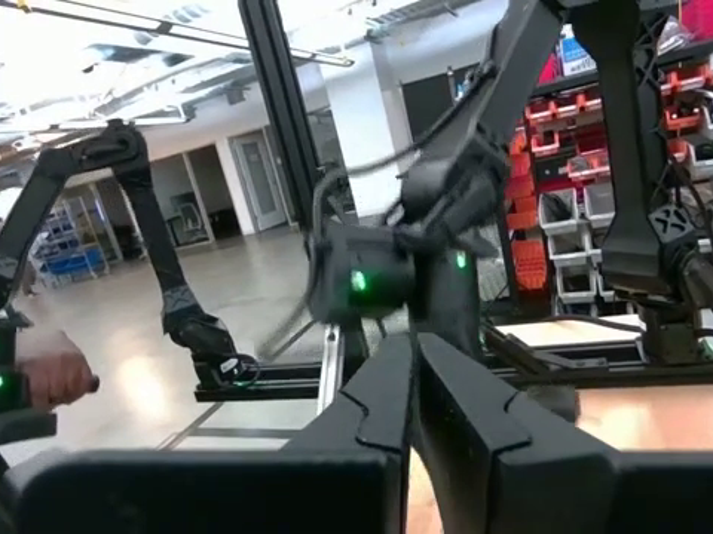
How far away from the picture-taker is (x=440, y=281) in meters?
0.345

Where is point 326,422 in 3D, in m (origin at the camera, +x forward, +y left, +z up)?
(0.065, 0.004, -0.021)

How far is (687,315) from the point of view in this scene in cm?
46.9

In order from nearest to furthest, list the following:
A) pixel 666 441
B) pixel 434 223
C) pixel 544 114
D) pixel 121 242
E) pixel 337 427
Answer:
pixel 337 427, pixel 434 223, pixel 666 441, pixel 544 114, pixel 121 242

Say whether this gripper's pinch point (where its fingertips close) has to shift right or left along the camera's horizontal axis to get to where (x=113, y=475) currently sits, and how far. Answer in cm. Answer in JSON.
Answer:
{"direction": "left", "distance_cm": 3.0}

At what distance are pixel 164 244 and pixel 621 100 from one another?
1.851 ft

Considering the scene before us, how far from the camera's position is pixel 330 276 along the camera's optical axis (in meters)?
0.324

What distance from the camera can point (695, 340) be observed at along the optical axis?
473 millimetres

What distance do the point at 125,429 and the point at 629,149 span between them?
275.3 centimetres

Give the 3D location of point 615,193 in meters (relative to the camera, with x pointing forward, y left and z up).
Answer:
(0.462, -0.254, 0.072)

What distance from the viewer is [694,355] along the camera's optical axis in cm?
47.3

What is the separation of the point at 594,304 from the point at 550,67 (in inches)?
40.18

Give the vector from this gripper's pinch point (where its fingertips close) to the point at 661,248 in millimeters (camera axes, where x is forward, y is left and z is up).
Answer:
(329, -272, 36)

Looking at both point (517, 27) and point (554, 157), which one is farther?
point (554, 157)

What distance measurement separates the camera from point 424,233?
335mm

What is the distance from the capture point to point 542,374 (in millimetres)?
528

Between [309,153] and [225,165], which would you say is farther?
[225,165]

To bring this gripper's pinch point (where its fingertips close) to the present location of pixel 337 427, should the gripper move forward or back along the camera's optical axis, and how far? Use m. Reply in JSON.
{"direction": "back", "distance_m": 0.046}

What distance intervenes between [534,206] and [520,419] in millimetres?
2336

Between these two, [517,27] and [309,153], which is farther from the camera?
[309,153]

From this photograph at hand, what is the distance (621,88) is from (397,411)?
1.529 feet

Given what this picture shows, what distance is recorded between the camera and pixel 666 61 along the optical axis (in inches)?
67.07

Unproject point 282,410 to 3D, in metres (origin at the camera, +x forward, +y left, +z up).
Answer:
(0.689, 0.105, -0.206)

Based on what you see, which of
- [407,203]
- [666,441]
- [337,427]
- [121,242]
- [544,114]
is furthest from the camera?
[121,242]

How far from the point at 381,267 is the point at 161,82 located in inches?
210.84

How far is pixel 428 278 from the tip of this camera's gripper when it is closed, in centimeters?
24.3

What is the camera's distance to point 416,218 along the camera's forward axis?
368mm
